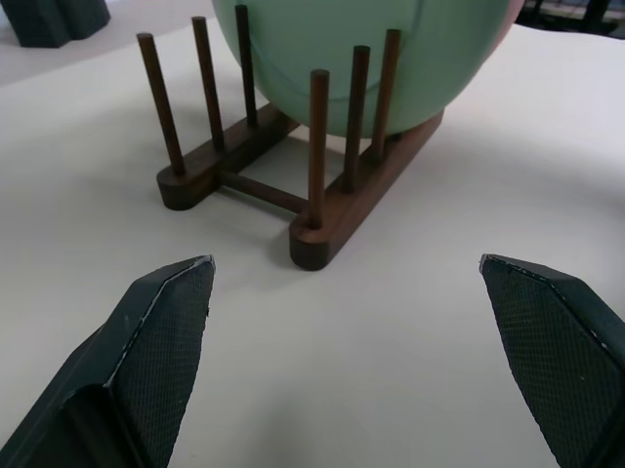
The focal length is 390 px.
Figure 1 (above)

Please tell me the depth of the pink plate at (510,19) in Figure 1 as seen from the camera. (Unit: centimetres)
about 19.1 cm
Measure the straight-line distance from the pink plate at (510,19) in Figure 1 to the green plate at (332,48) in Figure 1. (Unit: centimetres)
about 9.1 cm
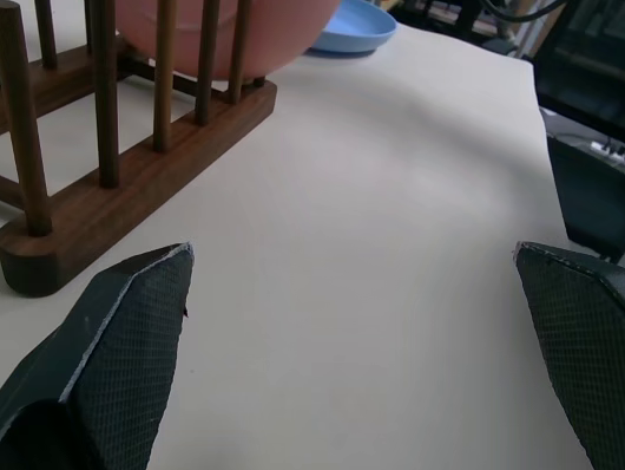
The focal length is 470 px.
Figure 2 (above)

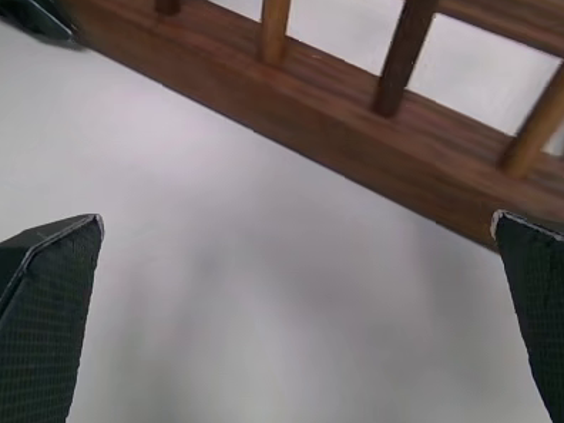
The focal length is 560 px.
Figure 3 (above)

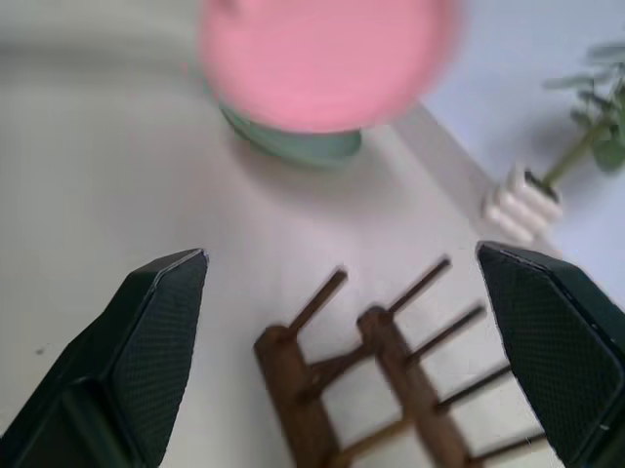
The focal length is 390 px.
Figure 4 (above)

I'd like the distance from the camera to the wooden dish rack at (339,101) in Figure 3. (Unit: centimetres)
about 16.2 cm
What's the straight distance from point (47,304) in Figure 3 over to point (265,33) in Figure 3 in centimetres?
about 10.9 cm
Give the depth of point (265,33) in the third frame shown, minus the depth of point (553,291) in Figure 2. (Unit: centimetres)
7.3 cm
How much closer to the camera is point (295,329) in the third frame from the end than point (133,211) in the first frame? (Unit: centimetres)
4.7 cm
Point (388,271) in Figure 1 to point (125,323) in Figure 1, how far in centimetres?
about 14.6 cm
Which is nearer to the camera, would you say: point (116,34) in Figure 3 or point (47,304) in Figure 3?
point (47,304) in Figure 3
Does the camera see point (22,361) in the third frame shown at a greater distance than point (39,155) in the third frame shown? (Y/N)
N
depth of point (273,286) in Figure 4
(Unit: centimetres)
about 29.1 cm
